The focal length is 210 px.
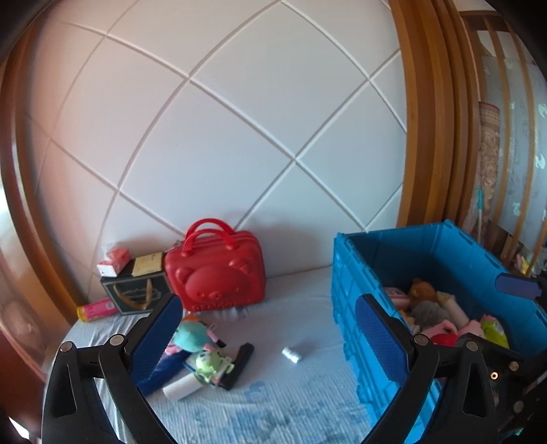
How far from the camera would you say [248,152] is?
0.609 m

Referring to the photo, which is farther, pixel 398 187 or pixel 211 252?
pixel 398 187

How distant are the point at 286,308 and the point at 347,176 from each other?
1.679 feet

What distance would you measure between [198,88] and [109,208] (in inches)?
19.91

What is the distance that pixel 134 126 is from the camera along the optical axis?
1.613 feet

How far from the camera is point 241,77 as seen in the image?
1.621 feet

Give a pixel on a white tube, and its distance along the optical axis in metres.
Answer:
(181, 390), 0.385 metres

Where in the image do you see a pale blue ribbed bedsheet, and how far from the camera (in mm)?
(274,403), 389 mm

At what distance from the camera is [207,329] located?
0.516 meters

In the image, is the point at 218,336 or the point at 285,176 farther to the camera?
the point at 285,176

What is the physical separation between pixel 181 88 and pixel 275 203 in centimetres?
48.6

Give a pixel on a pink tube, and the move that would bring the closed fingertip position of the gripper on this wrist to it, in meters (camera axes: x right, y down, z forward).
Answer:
[96,309], offset (-0.689, 0.267, 0.450)

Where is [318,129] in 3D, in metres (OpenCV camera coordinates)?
(0.157, -0.337, 0.611)

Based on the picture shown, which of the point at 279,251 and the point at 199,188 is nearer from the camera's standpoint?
the point at 199,188

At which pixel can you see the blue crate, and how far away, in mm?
(345, 307), 417 mm

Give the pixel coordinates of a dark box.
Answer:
(135, 294)

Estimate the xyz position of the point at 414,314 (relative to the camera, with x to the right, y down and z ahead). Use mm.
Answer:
(370, 208, 421)

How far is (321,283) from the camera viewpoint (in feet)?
2.527

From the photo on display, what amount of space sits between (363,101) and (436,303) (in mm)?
683

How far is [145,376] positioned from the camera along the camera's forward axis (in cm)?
6.2

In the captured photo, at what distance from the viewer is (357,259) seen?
385 millimetres

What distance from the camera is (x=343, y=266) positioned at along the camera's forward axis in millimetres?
430

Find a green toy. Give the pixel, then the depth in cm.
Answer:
(209, 363), 43.1 cm
